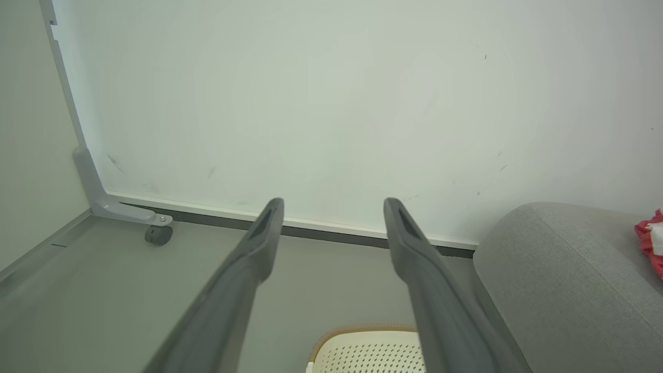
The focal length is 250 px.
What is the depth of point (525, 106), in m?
0.588
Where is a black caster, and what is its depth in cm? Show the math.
Pixel: (159, 233)
Endpoints: (147, 231), (170, 237)
Span in pixels = sqrt((170 - 147)**2 + (237 - 231)**2) = 24 px
True span ~ 6.1 cm
Depth = focal length * true span / span in pixels = 250 * 6.1 / 24 = 63.5 cm
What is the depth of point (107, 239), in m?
0.666
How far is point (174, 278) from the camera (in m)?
0.617
